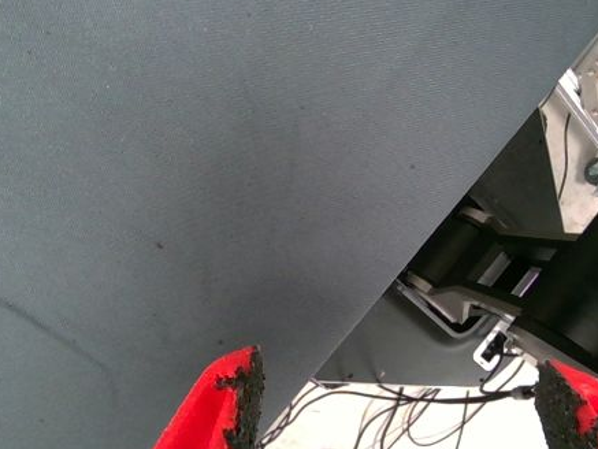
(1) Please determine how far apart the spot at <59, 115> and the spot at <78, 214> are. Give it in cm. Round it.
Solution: 3 centimeters
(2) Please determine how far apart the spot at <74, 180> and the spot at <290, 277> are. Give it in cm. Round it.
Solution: 9 centimeters
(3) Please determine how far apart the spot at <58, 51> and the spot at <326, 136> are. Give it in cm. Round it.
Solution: 10 centimeters
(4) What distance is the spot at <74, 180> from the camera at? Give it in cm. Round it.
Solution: 19 centimeters
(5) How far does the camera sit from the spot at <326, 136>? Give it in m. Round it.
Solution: 0.21 meters
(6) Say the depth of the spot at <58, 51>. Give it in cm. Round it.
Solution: 18 centimeters
